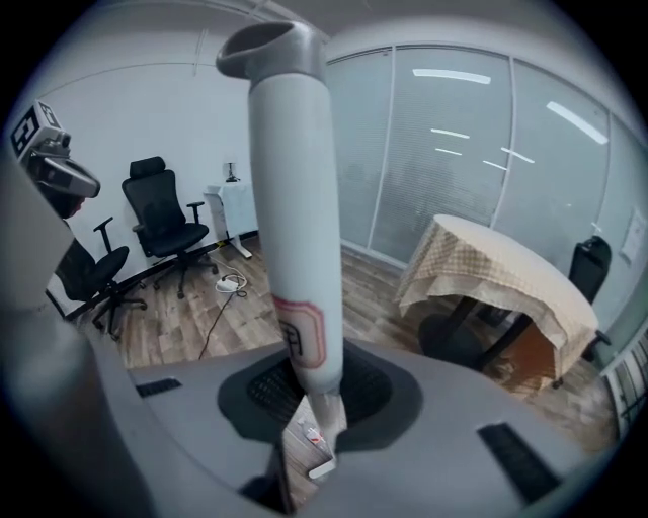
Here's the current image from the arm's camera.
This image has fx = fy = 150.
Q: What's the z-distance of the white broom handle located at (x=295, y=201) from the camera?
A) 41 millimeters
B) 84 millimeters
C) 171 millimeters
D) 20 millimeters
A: A
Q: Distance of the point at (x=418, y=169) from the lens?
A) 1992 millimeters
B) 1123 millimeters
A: B
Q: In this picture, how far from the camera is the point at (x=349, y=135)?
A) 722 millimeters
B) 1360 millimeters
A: B
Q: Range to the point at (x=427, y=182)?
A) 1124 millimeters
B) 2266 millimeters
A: A
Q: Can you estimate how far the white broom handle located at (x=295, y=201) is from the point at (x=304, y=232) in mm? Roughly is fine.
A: 9 millimeters
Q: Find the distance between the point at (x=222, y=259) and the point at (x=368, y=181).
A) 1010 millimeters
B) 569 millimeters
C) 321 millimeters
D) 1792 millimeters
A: D
